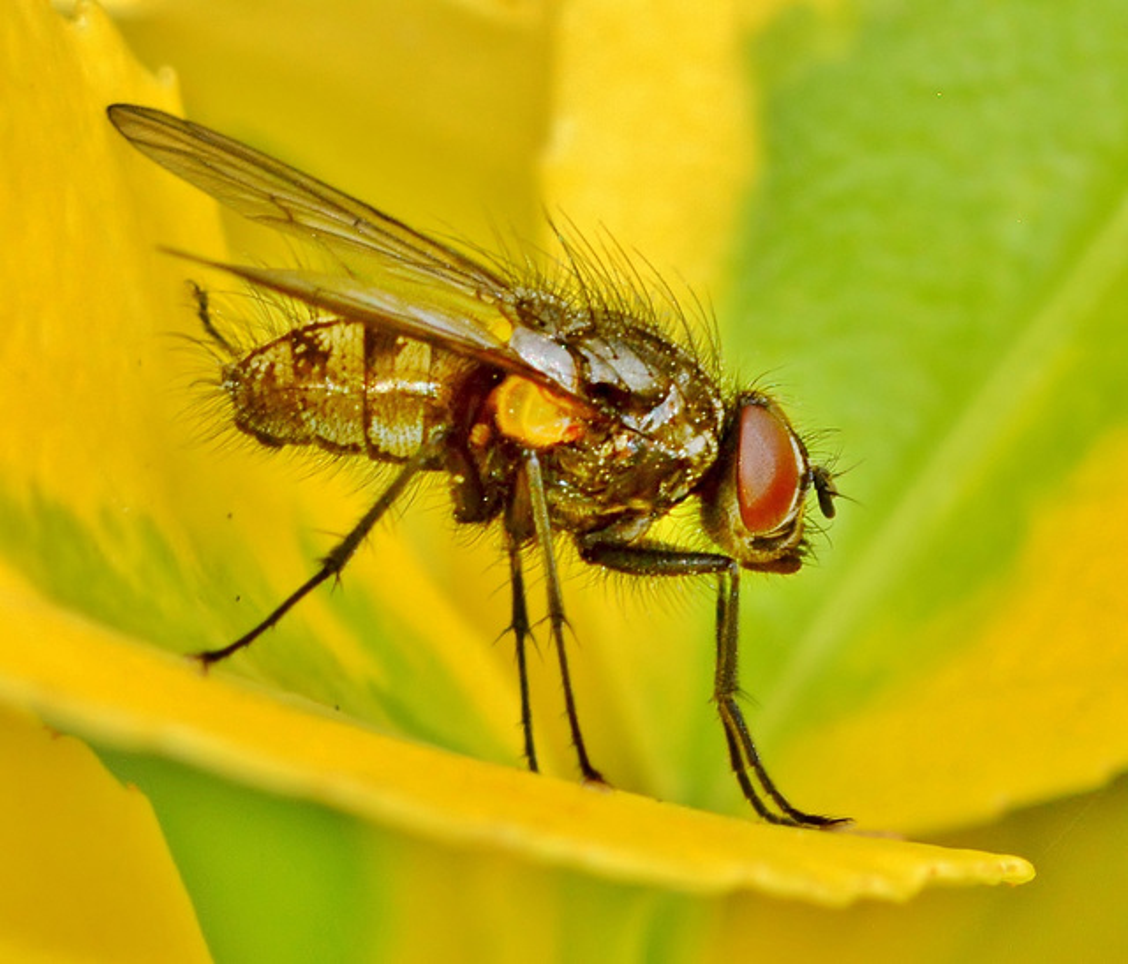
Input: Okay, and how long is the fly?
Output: Looks like 0.5 in.
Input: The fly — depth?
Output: Roughly 1.3 in.
